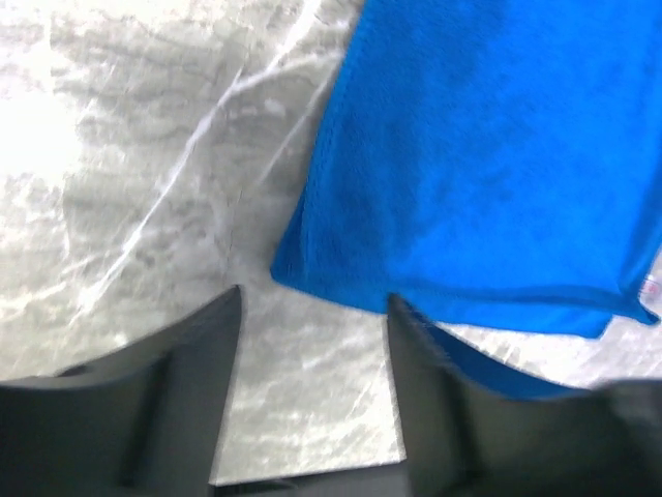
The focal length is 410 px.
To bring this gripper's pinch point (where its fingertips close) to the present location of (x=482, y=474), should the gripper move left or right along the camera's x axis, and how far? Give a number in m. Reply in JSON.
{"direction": "right", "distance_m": 0.029}

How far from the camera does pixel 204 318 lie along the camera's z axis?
11.1 centimetres

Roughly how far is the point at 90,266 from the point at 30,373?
2.17 inches

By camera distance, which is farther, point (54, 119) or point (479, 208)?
point (479, 208)

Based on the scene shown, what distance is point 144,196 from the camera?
153 mm

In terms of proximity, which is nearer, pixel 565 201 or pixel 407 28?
pixel 407 28

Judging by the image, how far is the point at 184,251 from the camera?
169 millimetres

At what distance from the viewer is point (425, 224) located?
8.21 inches

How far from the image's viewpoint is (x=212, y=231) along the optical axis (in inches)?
6.67

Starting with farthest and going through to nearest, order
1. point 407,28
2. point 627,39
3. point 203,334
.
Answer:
point 627,39 → point 407,28 → point 203,334

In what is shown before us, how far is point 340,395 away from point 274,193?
0.459 ft

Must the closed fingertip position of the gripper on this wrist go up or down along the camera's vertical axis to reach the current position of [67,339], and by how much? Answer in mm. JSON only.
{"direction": "down", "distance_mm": 19}

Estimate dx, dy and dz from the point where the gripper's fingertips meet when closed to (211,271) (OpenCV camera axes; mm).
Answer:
(-46, -9, 28)

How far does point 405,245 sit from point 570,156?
0.356 feet

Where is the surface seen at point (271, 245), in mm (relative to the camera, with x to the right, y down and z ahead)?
(-26, -2, 183)

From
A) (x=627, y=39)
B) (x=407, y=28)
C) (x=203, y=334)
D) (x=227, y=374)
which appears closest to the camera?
(x=203, y=334)

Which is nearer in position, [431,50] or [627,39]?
[431,50]

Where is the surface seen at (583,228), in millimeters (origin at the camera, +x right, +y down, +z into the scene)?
(165, -15, 260)

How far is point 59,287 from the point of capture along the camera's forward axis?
155 millimetres

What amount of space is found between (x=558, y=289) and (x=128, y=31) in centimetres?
29.2

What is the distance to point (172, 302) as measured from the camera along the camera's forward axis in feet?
0.581

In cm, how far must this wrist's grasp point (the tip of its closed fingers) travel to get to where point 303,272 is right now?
4.5

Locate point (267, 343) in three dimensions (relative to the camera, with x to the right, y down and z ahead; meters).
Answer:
(-0.032, 0.047, 0.208)

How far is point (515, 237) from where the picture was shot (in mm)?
239

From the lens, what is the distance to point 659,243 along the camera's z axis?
30.3 cm

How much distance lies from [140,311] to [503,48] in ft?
0.646

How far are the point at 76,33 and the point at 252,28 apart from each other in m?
0.056
